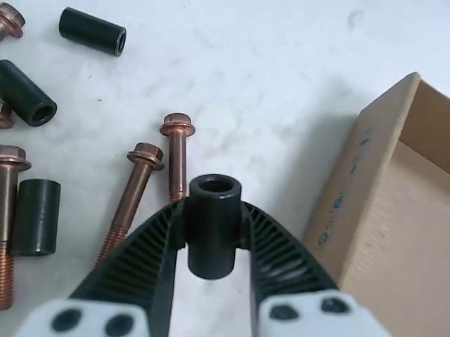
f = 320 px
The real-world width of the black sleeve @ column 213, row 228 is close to 2 centimeters.
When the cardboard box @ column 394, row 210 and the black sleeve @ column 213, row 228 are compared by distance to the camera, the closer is the black sleeve.
